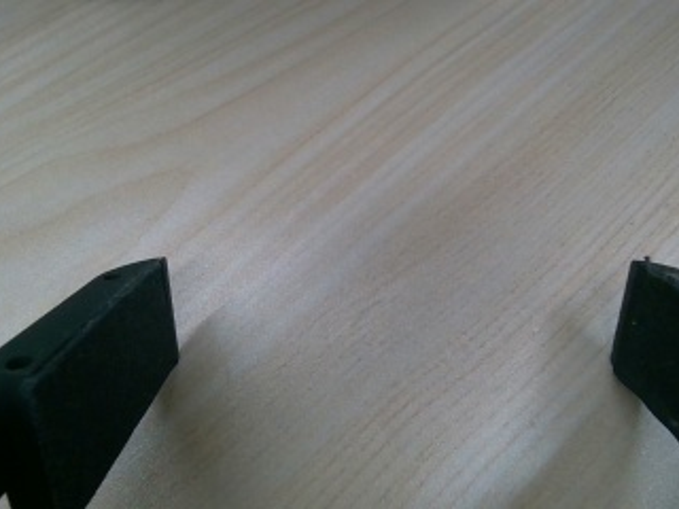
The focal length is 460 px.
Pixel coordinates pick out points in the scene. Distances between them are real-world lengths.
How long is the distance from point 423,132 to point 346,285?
4.9 cm

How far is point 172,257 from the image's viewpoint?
11.0cm

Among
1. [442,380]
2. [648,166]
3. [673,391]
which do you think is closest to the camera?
[673,391]

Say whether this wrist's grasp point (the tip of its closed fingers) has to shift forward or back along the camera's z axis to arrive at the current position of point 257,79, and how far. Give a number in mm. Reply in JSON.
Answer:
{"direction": "forward", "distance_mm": 22}

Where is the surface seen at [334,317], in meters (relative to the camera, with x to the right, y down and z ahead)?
(-0.001, 0.014, 0.103)

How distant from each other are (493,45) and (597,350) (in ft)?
0.309

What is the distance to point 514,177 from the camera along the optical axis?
11.7 centimetres

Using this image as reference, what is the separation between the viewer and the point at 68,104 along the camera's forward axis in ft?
0.437

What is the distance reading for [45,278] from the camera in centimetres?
10.9

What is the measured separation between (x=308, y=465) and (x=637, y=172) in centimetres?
10.7

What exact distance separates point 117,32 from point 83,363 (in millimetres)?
125

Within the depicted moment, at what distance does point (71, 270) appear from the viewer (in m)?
0.110

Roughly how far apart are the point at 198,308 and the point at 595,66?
0.426ft

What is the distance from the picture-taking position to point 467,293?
0.104 m

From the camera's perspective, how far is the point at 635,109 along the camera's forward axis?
12.5cm

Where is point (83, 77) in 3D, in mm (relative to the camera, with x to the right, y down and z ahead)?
(-76, -53, 138)

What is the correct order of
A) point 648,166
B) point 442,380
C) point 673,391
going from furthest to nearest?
point 648,166
point 442,380
point 673,391

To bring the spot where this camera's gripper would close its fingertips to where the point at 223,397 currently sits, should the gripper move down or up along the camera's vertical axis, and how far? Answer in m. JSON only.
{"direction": "down", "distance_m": 0.022}

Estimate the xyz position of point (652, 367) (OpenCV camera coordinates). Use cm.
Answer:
(5.3, 1.9, 7.6)

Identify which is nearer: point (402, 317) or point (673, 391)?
point (673, 391)

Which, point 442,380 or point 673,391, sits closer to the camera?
point 673,391

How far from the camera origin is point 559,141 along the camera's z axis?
121mm

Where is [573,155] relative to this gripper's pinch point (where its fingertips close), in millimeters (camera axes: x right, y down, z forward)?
(49, -34, 6)

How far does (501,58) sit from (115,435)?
0.136m

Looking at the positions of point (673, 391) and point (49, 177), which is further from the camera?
point (49, 177)

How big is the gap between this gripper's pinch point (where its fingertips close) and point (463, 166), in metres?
0.037

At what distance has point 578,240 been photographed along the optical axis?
108 mm
